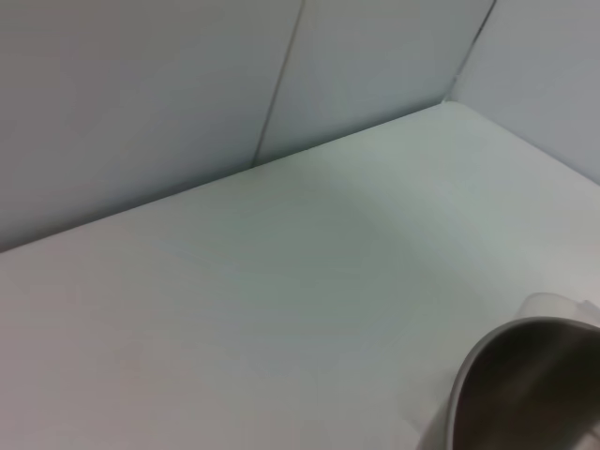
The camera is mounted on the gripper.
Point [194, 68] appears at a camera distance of 16.6 in.
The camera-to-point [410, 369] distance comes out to 16.1 in.
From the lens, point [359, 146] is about 25.4 in away.
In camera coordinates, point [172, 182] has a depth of 19.2 in.
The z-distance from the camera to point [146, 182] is 18.3 in.
